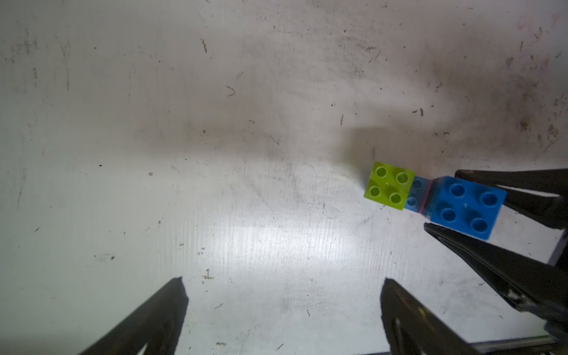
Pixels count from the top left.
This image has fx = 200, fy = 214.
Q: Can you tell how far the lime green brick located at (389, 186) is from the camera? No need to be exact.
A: 18cm
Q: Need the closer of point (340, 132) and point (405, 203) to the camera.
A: point (405, 203)
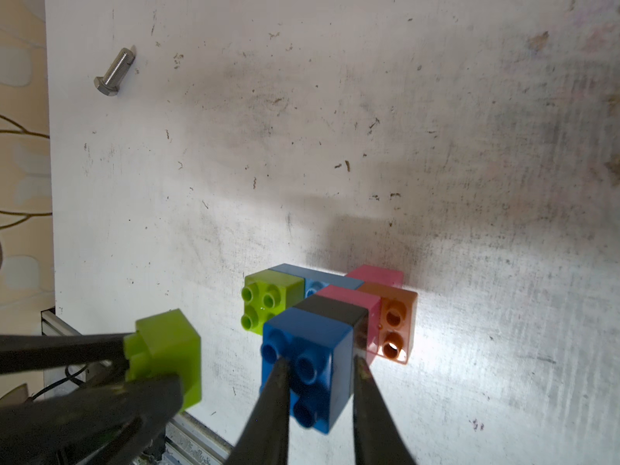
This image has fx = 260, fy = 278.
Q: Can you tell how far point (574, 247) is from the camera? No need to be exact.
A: 14cm
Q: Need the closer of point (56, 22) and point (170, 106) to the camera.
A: point (170, 106)
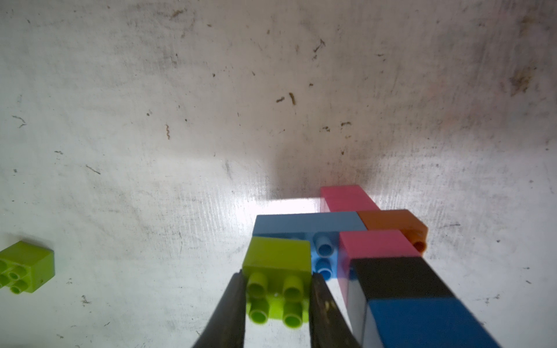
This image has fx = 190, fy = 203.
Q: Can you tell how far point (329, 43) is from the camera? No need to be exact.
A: 13cm
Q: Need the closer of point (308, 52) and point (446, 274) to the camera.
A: point (308, 52)
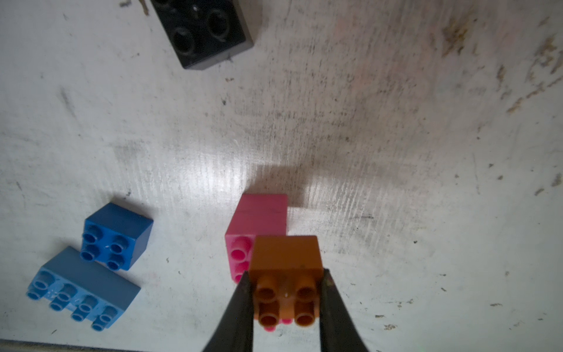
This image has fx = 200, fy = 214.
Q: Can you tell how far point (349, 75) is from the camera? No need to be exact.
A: 11cm
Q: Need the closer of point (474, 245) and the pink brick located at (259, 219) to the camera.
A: the pink brick located at (259, 219)
